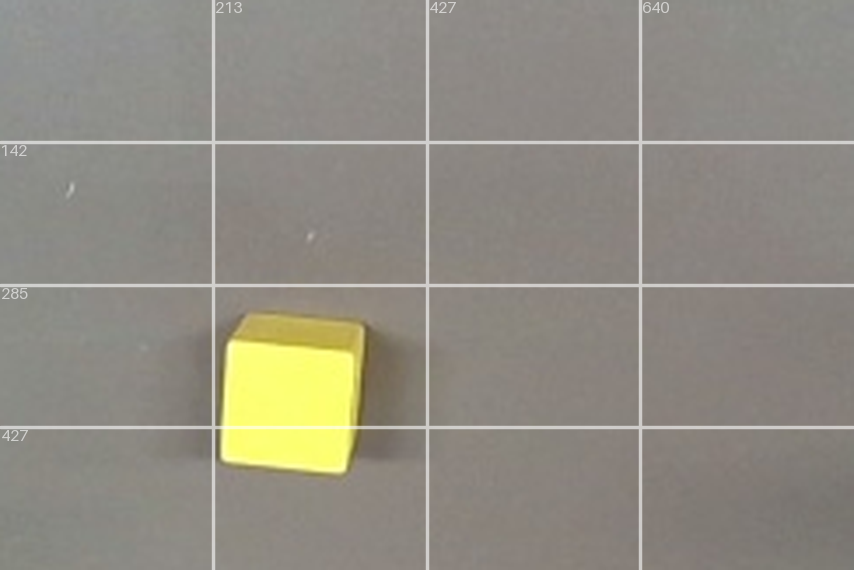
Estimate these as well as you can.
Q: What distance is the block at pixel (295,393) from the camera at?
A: 523mm
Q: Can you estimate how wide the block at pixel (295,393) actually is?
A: 54mm
